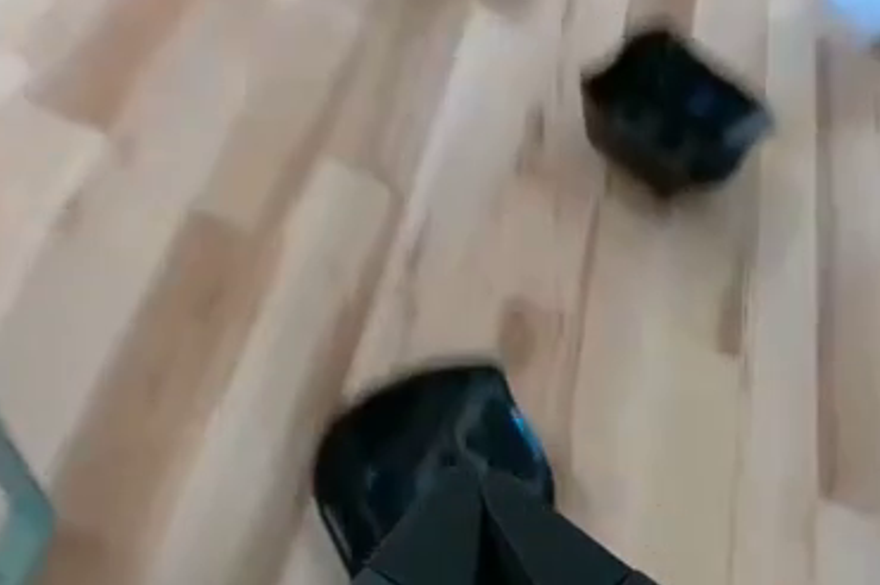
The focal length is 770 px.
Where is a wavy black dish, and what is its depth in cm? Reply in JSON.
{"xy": [676, 122], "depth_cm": 39.2}
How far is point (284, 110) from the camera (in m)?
0.361
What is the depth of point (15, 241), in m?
0.298
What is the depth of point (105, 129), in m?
0.330
